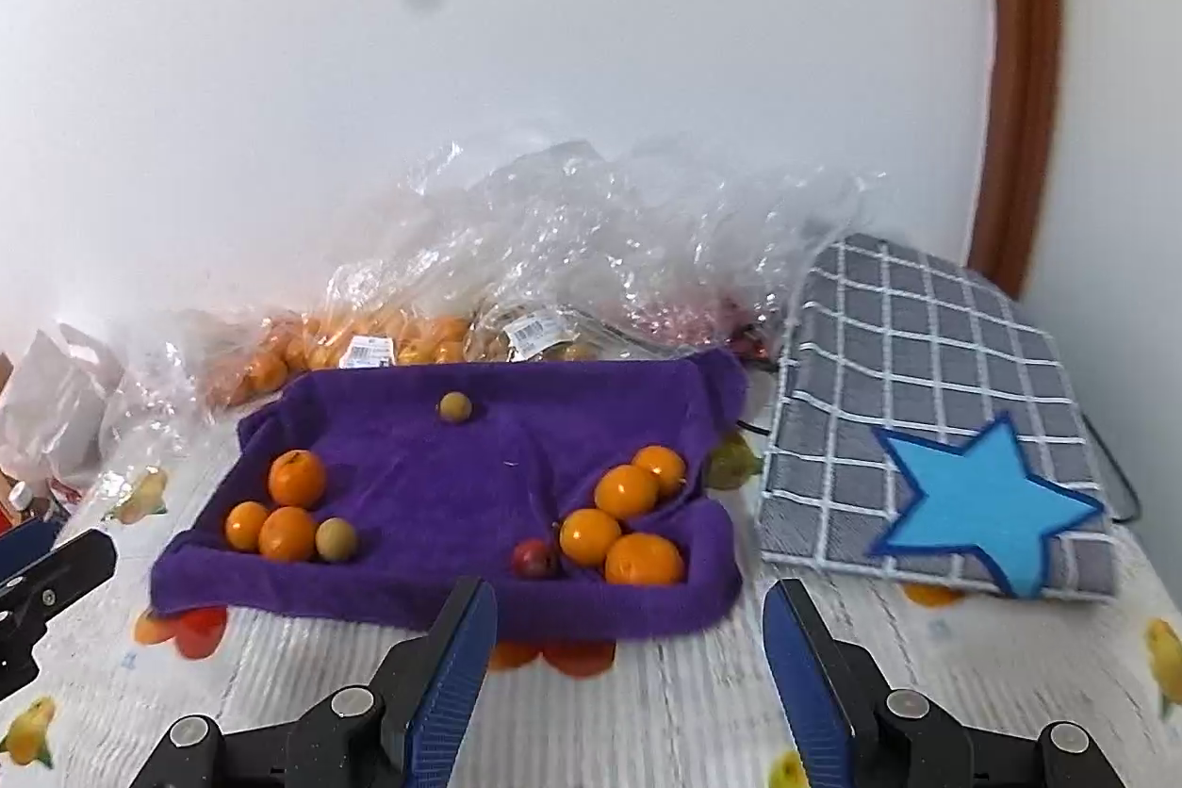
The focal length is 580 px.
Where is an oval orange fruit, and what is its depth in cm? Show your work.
Pixel: (642, 555)
Opposite edges: (606, 557), (682, 559)
Apparent size = √((682 - 606)² + (559 - 557)²) = 76 px
Physical size ≈ 3.8 cm
Distance from the camera = focal length × physical size / apparent size = 580 × 3.8 / 76 = 29.0 cm
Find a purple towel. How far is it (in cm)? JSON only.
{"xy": [437, 500], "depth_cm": 36.9}
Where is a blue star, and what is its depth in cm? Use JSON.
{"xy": [982, 504], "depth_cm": 30.7}
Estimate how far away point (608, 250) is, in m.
0.485
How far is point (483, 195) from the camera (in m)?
0.493
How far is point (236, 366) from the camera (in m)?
0.462
